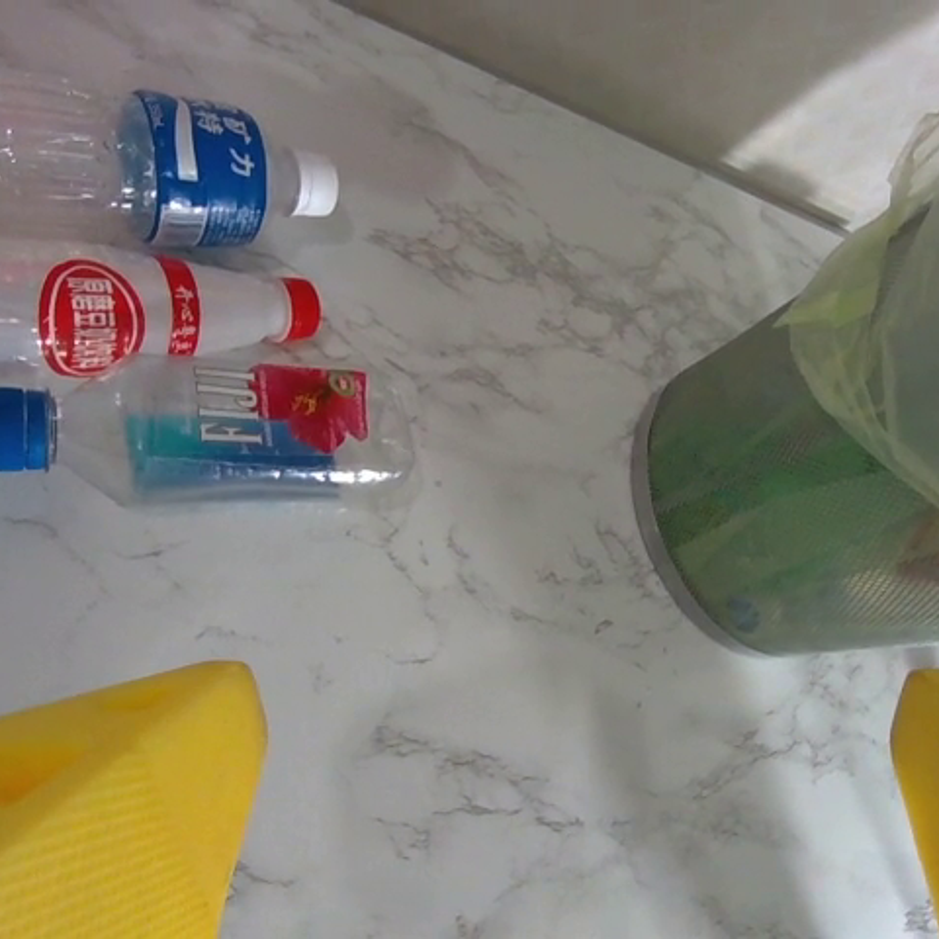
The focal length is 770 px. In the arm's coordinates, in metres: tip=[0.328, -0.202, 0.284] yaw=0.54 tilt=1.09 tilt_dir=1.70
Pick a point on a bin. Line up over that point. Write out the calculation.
Bin: at (828, 529)
Spot straight below the gripper: (153, 772)
Gap right in the picture ≈ 0.270 m
Gap up in the picture ≈ 0.125 m
Picture right, in the arm's axes = (cos(yaw), sin(yaw)) = (cos(0.54), sin(0.54)) = (0.858, 0.514)
Picture up, in the arm's axes = (-sin(yaw), cos(yaw)) = (-0.514, 0.858)
Move = gap right × picture right + gap up × picture up = 0.270 × (0.858, 0.514) + 0.125 × (-0.514, 0.858) = (0.167, 0.246) m
Target = tip + move = (0.328, -0.202) + (0.167, 0.246) = (0.495, 0.044) m
Length of the move = √(0.167² + 0.246²) = 0.297 m
Lined up before moving (within 0.02 m)? 0.297 ≥ 0.02, so no
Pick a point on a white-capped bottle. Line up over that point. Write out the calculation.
White-capped bottle: at (182, 167)
Spot straight below the gripper: (153, 772)
Gap right in the picture ≈ -0.051 m, after correcting for the viewing angle (in raw pixels, the point is right of the landing spot)
Gap up in the picture ≈ 0.232 m
Picture right, in the arm's axes = (cos(yaw), sin(yaw)) = (cos(0.54), sin(0.54)) = (0.858, 0.514)
Picture up, in the arm's axes = (-sin(yaw), cos(yaw)) = (-0.514, 0.858)
Move = gap right × picture right + gap up × picture up = -0.051 × (0.858, 0.514) + 0.232 × (-0.514, 0.858) = (-0.163, 0.173) m
Target = tip + move = (0.328, -0.202) + (-0.163, 0.173) = (0.165, -0.029) m
Length of the move = √((-0.163)² + 0.173²) = 0.238 m
Lined up before moving (within 0.02 m)? 0.238 ≥ 0.02, so no
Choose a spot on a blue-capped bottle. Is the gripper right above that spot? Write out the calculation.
Blue-capped bottle: at (202, 429)
Spot straight below the gripper: (153, 772)
Gap right in the picture ≈ -0.019 m, after correcting for the viewing angle (in raw pixels, the point is right of the landing spot)
Gap up in the picture ≈ 0.122 m
Picture right, in the arm's axes = (cos(yaw), sin(yaw)) = (cos(0.54), sin(0.54)) = (0.858, 0.514)
Picture up, in the arm's axes = (-sin(yaw), cos(yaw)) = (-0.514, 0.858)
Move = gap right × picture right + gap up × picture up = -0.019 × (0.858, 0.514) + 0.122 × (-0.514, 0.858) = (-0.079, 0.095) m
Target = tip + move = (0.328, -0.202) + (-0.079, 0.095) = (0.249, -0.107) m
Length of the move = √((-0.079)² + 0.095²) = 0.124 m
Lined up (within 0.02 m)? 0.124 ≥ 0.02, so no
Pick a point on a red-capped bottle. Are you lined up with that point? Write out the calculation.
Red-capped bottle: at (124, 313)
Spot straight below the gripper: (153, 772)
Gap right in the picture ≈ -0.055 m
Gap up in the picture ≈ 0.163 m
Picture right, in the arm's axes = (cos(yaw), sin(yaw)) = (cos(0.54), sin(0.54)) = (0.858, 0.514)
Picture up, in the arm's axes = (-sin(yaw), cos(yaw)) = (-0.514, 0.858)
Move = gap right × picture right + gap up × picture up = -0.055 × (0.858, 0.514) + 0.163 × (-0.514, 0.858) = (-0.131, 0.112) m
Target = tip + move = (0.328, -0.202) + (-0.131, 0.112) = (0.197, -0.090) m
Length of the move = √((-0.131)² + 0.112²) = 0.172 m
Lined up (within 0.02 m)? 0.172 ≥ 0.02, so no
